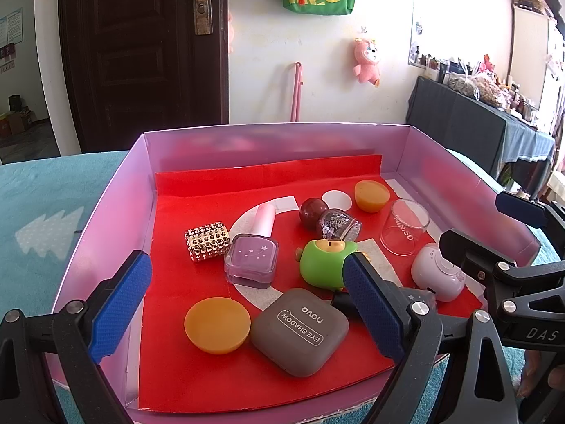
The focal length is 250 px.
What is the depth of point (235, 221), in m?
0.225
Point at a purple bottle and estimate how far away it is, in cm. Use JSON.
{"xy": [251, 258], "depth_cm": 16.8}
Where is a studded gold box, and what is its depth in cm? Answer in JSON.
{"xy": [208, 241], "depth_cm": 17.9}
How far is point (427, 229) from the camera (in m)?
0.209
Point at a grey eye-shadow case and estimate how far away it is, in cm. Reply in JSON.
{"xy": [299, 330], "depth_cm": 12.1}
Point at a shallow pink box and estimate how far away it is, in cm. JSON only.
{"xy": [458, 201], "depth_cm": 19.5}
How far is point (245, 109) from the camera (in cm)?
121.3
